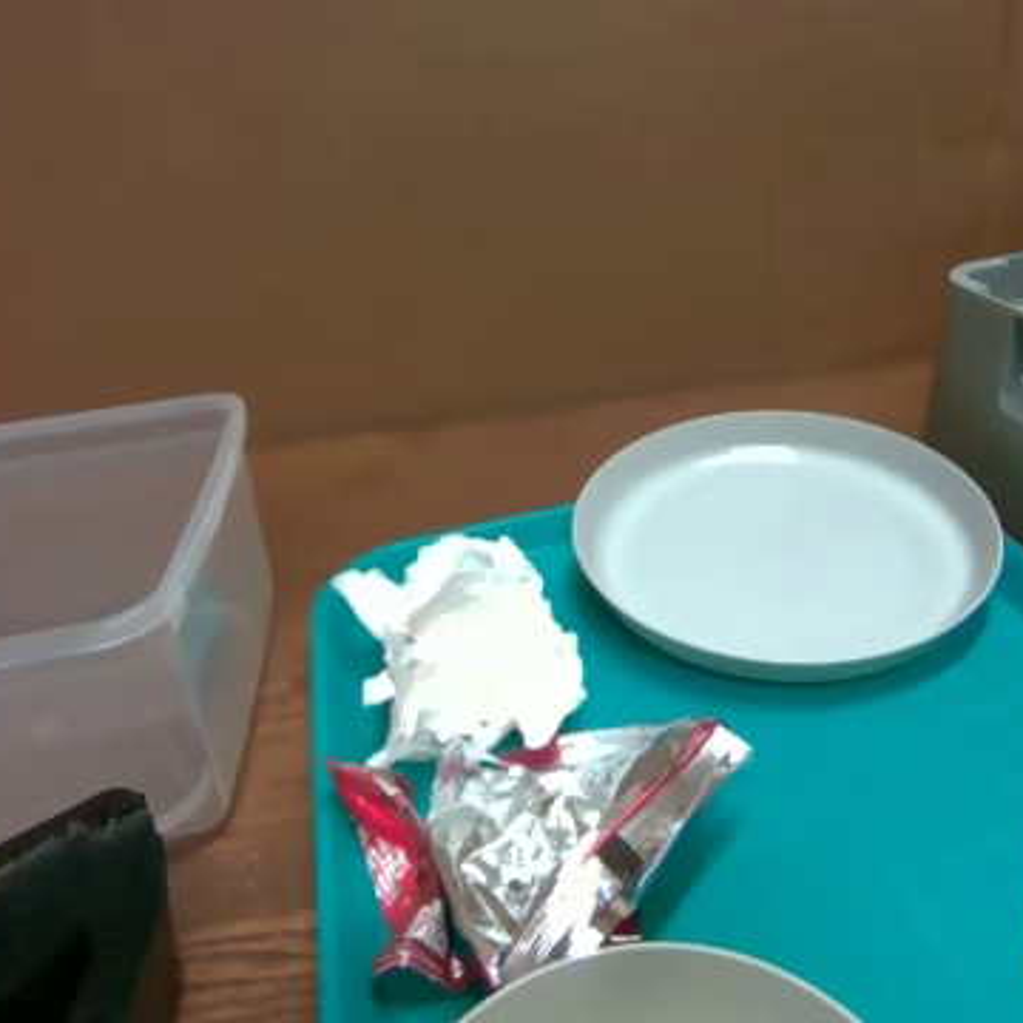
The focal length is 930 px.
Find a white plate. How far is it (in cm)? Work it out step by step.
Location: (785, 538)
Edge pixels: (578, 547), (1001, 547)
Size in pixels = 1001 - 578 = 423 px
Actual size ≈ 18.7 cm
Depth = focal length × actual size / size in pixels = 930 × 18.7 / 423 = 41.1 cm
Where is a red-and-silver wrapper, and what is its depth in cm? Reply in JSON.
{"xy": [558, 822], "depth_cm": 27.4}
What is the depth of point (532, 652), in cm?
34.3
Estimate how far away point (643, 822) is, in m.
0.269
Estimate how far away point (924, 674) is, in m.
0.362
